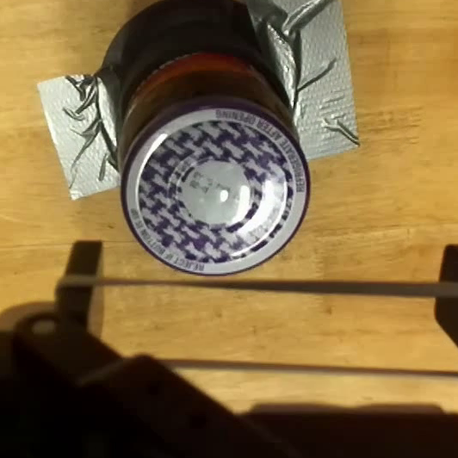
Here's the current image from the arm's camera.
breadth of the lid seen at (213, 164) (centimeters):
6.4
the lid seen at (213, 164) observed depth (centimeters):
21.2
